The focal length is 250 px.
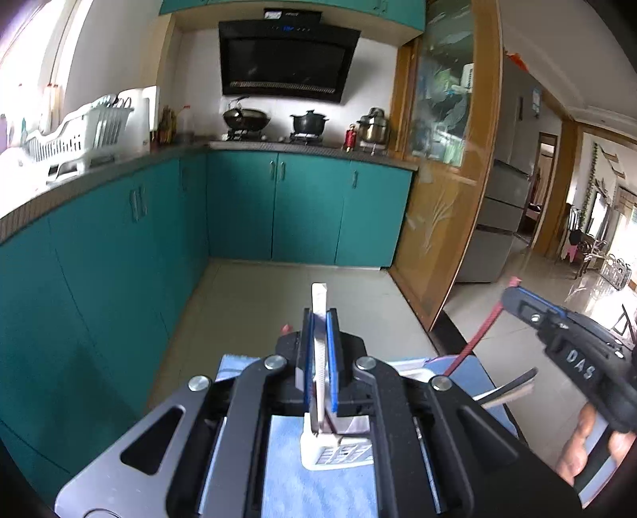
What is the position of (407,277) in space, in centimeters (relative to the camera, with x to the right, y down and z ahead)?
(58.1, 15.9, 153.2)

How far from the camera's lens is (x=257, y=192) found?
137.8 centimetres

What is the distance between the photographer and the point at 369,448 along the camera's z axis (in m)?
0.20

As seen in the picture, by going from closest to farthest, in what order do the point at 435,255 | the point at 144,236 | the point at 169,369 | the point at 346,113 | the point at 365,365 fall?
the point at 365,365
the point at 144,236
the point at 169,369
the point at 435,255
the point at 346,113

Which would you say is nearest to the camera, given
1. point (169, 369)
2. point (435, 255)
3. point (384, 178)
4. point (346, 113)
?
point (169, 369)

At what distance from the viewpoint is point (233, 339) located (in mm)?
1024

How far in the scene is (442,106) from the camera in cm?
111.6

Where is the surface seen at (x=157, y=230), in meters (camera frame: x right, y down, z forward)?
(-0.609, -0.085, 0.775)

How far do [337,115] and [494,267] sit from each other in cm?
179.3

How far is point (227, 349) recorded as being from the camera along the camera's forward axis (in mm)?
963

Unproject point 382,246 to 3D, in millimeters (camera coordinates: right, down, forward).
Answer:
(444, -45, 1667)

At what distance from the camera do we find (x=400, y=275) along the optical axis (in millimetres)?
1632

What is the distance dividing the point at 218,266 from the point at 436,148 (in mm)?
1549

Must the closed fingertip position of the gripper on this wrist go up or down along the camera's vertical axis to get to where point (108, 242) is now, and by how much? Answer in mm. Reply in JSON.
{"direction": "up", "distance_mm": 64}

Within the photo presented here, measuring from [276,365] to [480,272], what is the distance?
208.8 cm

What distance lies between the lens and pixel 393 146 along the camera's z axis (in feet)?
5.72

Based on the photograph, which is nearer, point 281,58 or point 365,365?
point 365,365

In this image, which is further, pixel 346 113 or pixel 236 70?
pixel 346 113

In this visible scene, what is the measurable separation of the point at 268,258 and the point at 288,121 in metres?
1.02

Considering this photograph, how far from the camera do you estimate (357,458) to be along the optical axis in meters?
0.23

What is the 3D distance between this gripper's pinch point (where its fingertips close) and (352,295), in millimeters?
1360

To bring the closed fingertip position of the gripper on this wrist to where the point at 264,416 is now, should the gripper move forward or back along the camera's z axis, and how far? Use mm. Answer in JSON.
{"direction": "back", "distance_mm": 73}

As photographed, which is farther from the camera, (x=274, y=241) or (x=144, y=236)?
(x=274, y=241)

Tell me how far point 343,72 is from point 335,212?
101.7cm

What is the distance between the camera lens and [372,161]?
4.515 feet

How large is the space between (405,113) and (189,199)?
1.57 metres

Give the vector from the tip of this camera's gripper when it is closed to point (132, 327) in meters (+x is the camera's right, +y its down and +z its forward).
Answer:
(-0.598, 0.204, 0.460)
